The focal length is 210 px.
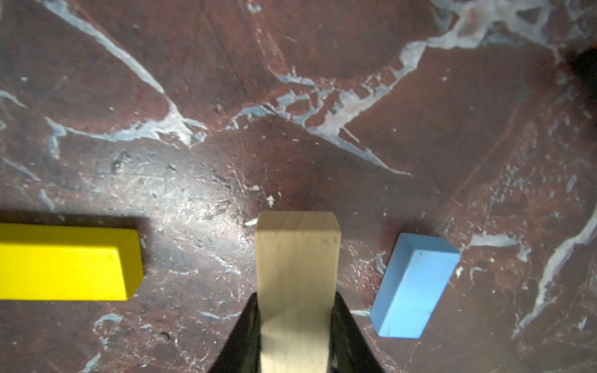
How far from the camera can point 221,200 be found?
0.105 metres

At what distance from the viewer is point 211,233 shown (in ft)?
0.362

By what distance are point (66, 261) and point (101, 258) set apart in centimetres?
1.5

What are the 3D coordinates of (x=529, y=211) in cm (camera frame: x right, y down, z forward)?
(14.1, 1.6, 12.5)

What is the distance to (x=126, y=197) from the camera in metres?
0.100

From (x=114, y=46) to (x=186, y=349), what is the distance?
0.530 feet

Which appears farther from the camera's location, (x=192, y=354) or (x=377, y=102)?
(x=192, y=354)

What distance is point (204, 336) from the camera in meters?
0.135

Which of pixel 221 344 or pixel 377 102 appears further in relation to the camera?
pixel 221 344

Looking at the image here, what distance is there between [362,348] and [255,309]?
0.132 ft

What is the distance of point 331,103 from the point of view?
0.094 meters

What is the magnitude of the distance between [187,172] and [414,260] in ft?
0.400

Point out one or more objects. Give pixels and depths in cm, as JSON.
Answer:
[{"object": "tan bar", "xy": [298, 258], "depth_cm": 7.4}, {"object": "loose light-blue block", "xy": [415, 283], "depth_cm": 11.6}]

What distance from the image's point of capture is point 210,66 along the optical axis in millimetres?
85

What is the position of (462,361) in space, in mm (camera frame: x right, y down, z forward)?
(137, 135, 170)

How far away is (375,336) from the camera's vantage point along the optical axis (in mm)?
151

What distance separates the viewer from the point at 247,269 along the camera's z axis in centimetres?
12.0
